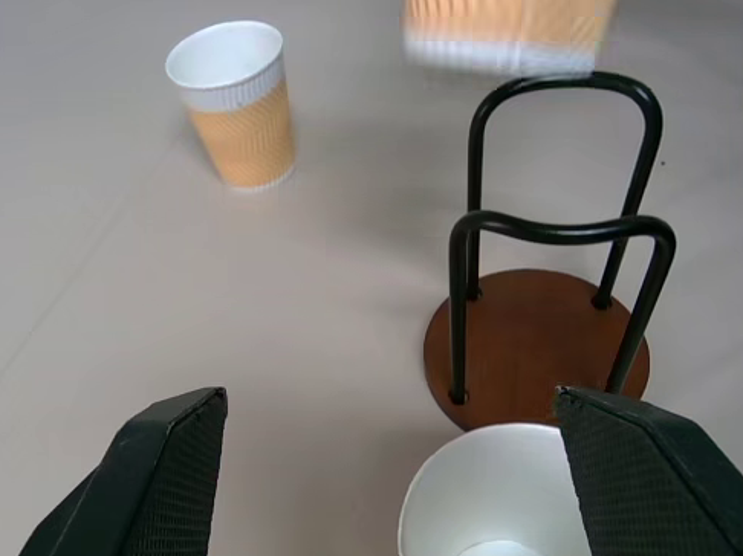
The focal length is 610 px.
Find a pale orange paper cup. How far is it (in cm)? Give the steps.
Position in the image: (236, 118)
Edge pixels: (221, 23), (239, 188)
Size in the image = √((239 − 221)² + (188 − 23)²) = 166 px
True size ≈ 10.2 cm
Distance = focal length × true size / size in the image = 610 × 10.2 / 166 = 37.5 cm
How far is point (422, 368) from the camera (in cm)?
30.3
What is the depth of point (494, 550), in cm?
24.4
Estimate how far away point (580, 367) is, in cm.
28.3
